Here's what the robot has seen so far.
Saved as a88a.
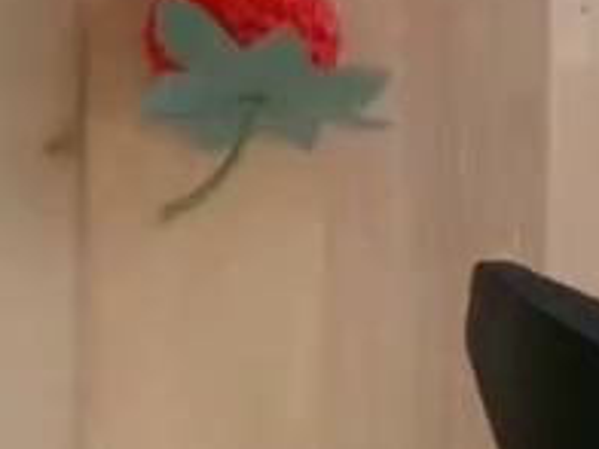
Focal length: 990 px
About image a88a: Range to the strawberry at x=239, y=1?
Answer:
163 mm
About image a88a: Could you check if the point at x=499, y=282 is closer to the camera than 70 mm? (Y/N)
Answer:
N
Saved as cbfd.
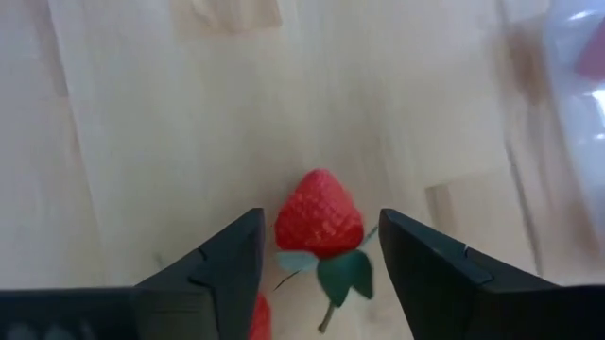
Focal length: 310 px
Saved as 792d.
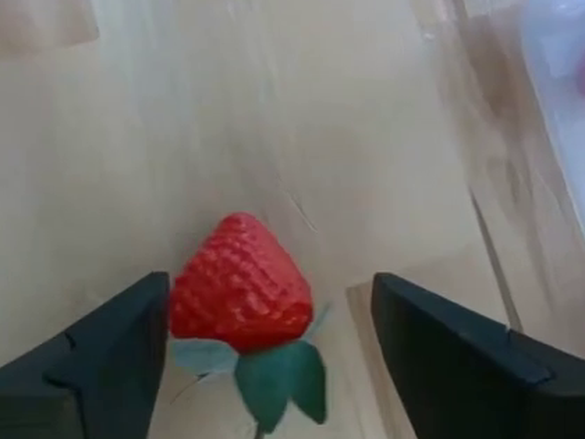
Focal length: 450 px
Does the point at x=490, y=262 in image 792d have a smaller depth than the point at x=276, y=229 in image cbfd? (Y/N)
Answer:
N
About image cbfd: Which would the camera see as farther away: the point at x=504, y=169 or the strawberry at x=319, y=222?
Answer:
The point at x=504, y=169
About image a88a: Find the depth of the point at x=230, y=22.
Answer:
162 mm
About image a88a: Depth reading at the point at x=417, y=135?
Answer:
200 mm
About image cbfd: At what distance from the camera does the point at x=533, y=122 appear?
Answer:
144 mm
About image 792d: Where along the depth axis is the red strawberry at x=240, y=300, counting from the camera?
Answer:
97 mm
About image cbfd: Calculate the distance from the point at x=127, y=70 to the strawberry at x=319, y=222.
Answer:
99 mm
